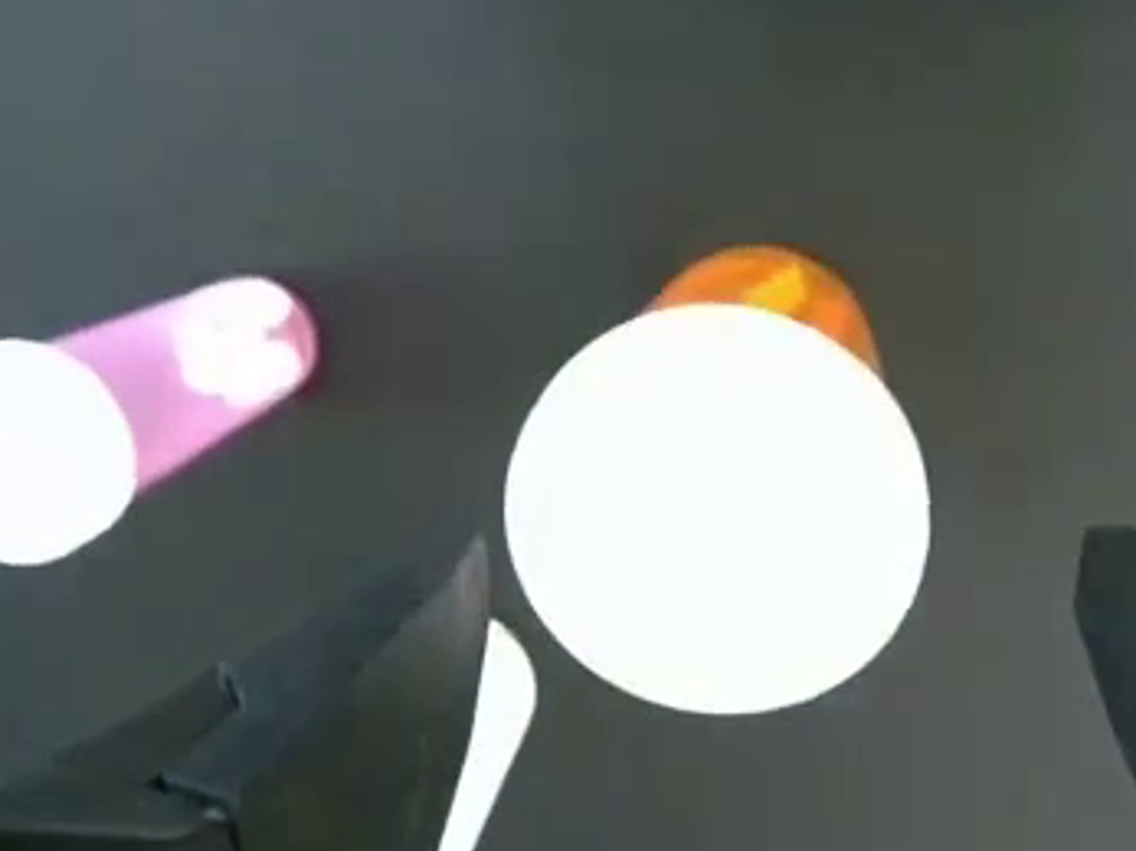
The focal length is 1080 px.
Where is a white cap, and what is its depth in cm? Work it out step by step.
Position in the image: (718, 505)
Opposite edges: (505, 508), (928, 508)
Apparent size = 928 − 505 = 423 px
Real size ≈ 4.1 cm
Depth = focal length × real size ÷ apparent size = 1080 × 4.1 ÷ 423 = 10.5 cm
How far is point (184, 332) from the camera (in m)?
0.148
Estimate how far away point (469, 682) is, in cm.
10.1
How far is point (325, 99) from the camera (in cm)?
17.0
